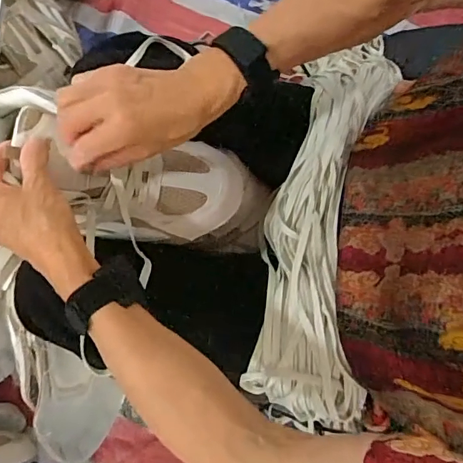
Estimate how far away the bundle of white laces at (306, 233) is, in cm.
49.3
